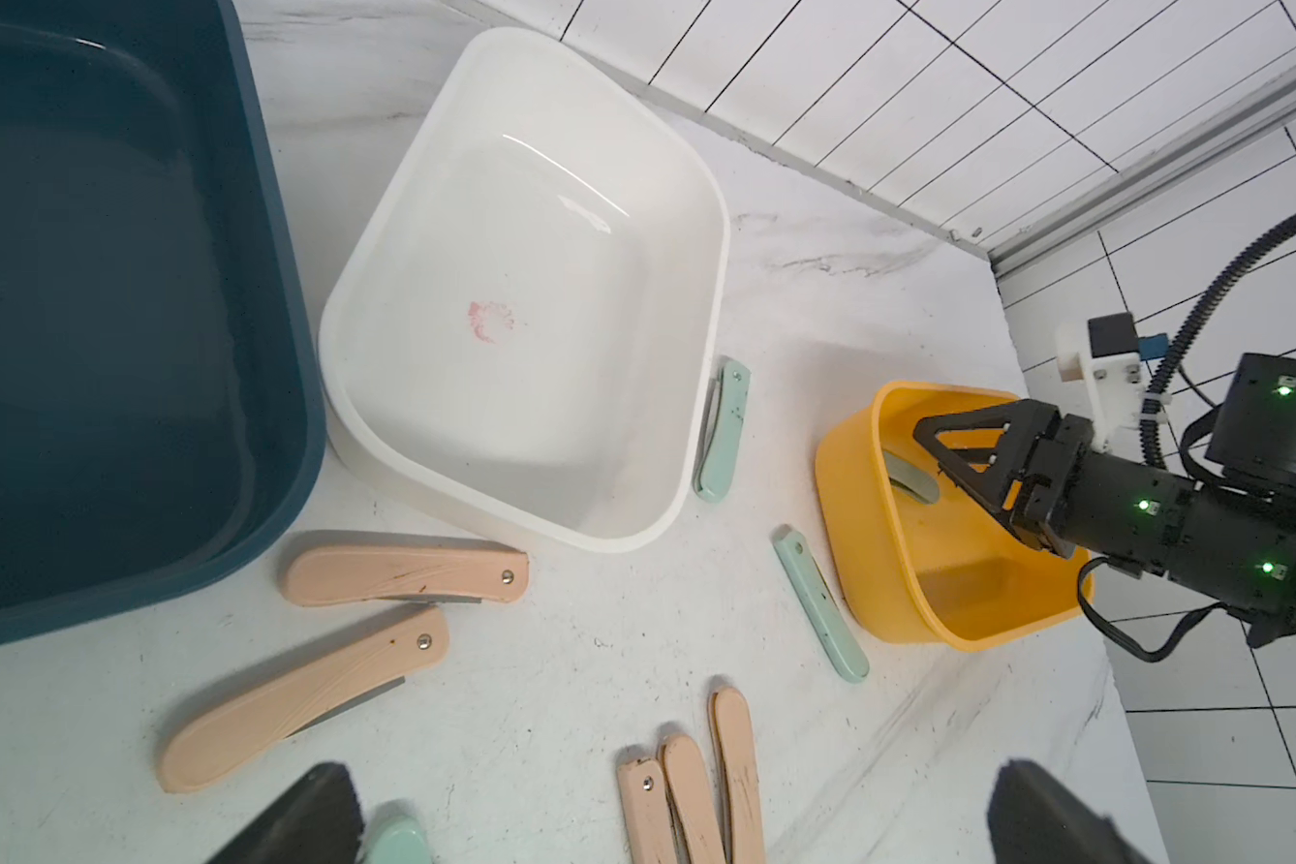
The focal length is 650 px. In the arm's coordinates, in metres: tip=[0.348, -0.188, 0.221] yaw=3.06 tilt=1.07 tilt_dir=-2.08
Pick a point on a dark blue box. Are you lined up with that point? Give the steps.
Dark blue box: at (262, 238)
Spot straight below the gripper: (335, 776)
Gap right in the picture ≈ -0.070 m
Gap up in the picture ≈ 0.163 m
Picture right, in the arm's axes = (cos(yaw), sin(yaw)) = (cos(3.06), sin(3.06)) = (-0.997, 0.082)
Picture up, in the arm's axes = (-sin(yaw), cos(yaw)) = (-0.082, -0.997)
Move = gap right * picture right + gap up * picture up = -0.070 * (-0.997, 0.082) + 0.163 * (-0.082, -0.997) = (0.056, -0.168) m
New position = tip + move = (0.348, -0.188) + (0.056, -0.168) = (0.404, -0.356) m
Length of the move = sqrt(0.056^2 + (-0.168)^2) = 0.177 m
Lined up (within 0.02 m)? 0.177 >= 0.02, so no
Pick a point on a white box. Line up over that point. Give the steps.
White box: at (703, 291)
Spot straight below the gripper: (335, 776)
Gap right in the picture ≈ 0.133 m
Gap up in the picture ≈ 0.224 m
Picture right, in the arm's axes = (cos(yaw), sin(yaw)) = (cos(3.06), sin(3.06)) = (-0.997, 0.082)
Picture up, in the arm's axes = (-sin(yaw), cos(yaw)) = (-0.082, -0.997)
Move = gap right * picture right + gap up * picture up = 0.133 * (-0.997, 0.082) + 0.224 * (-0.082, -0.997) = (-0.151, -0.212) m
New position = tip + move = (0.348, -0.188) + (-0.151, -0.212) = (0.197, -0.400) m
Length of the move = sqrt((-0.151)^2 + (-0.212)^2) = 0.260 m
Lined up before the move (within 0.02 m)? 0.260 >= 0.02, so no
